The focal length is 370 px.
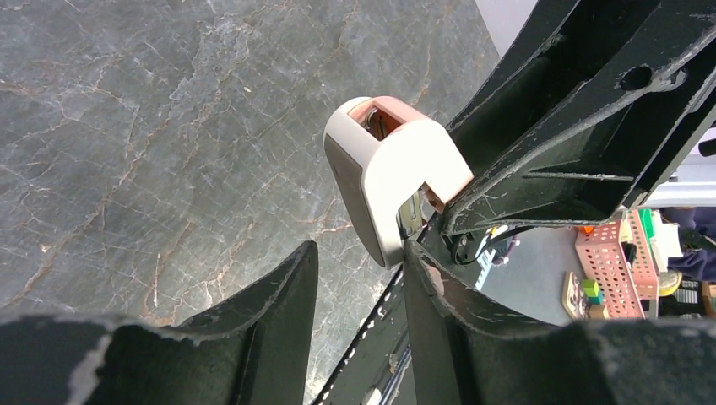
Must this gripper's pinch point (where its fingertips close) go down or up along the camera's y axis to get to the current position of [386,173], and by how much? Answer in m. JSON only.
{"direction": "up", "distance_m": 0.027}

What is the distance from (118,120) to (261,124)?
99 mm

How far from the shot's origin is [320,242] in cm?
32.0

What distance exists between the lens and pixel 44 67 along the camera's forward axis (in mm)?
204

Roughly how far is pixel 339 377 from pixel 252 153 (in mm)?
204

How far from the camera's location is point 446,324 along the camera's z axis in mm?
70

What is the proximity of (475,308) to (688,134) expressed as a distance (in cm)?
12.6

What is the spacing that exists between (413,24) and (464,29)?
136 mm

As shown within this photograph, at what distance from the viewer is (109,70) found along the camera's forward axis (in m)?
0.226

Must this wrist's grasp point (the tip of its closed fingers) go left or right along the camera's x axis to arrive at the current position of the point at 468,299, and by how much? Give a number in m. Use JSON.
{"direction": "right", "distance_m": 0.027}

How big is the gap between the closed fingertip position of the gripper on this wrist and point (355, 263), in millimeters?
199

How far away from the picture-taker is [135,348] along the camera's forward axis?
1.35 inches

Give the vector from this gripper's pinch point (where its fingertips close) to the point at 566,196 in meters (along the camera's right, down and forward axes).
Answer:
(0.091, -0.022, 0.010)

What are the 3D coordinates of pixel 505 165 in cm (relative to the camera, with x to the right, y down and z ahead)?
(5.1, -1.4, 13.1)

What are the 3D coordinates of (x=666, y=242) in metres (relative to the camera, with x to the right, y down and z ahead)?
(0.950, 0.122, 1.134)

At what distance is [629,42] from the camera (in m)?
0.123

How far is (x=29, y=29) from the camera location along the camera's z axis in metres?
0.203

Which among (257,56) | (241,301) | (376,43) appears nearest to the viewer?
(241,301)

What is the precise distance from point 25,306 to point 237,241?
0.389 ft

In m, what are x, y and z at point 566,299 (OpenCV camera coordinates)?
(0.374, 0.176, 0.667)

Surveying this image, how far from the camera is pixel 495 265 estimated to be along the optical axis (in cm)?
51.9

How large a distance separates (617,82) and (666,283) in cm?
144.1

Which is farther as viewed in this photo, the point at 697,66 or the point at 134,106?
the point at 134,106

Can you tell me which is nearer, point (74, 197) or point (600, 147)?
point (600, 147)

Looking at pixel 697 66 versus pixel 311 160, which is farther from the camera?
pixel 311 160

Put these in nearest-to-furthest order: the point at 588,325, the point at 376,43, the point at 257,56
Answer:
the point at 588,325
the point at 257,56
the point at 376,43

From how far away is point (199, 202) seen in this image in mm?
254
